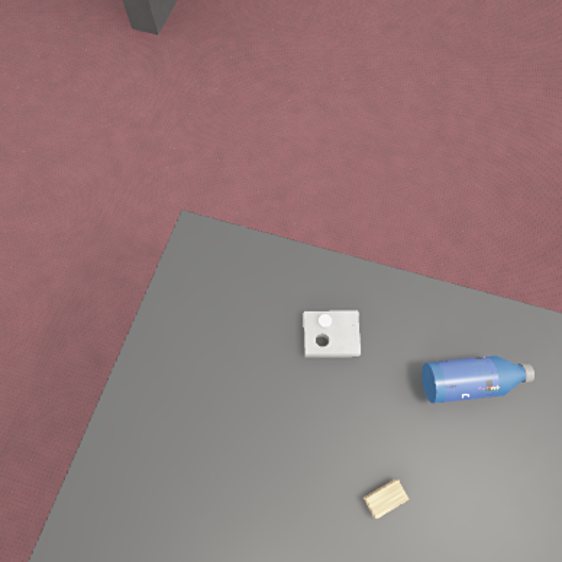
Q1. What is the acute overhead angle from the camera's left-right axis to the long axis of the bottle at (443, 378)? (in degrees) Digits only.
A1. 5

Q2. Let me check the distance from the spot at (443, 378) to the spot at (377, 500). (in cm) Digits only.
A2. 20.6

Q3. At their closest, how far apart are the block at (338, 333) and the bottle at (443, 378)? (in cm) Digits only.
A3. 10.3

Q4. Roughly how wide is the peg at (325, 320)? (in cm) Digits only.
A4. 2.2

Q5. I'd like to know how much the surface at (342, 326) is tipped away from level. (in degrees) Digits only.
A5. 0

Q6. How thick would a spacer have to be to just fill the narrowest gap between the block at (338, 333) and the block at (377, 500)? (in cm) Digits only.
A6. 19.6

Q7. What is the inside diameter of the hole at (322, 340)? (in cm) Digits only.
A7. 2.3

